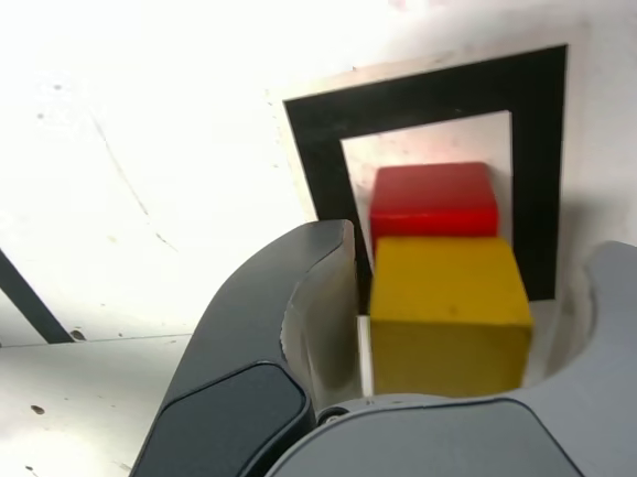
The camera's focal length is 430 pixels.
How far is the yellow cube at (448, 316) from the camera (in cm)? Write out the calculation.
True size ≈ 4.0 cm
Opposite edges: (370, 315), (531, 318)
Size in the image = √((531 − 370)² + (318 − 315)²) = 161 px
Distance = focal length × true size ÷ size in the image = 430 × 4.0 ÷ 161 = 10.7 cm
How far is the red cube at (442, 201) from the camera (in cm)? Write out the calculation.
True size ≈ 4.0 cm
Opposite edges: (370, 208), (494, 196)
Size in the image = √((494 − 370)² + (208 − 196)²) = 125 px
Distance = focal length × true size ÷ size in the image = 430 × 4.0 ÷ 125 = 13.8 cm
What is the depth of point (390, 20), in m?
0.138
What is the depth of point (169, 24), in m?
0.147
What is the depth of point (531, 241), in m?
0.178
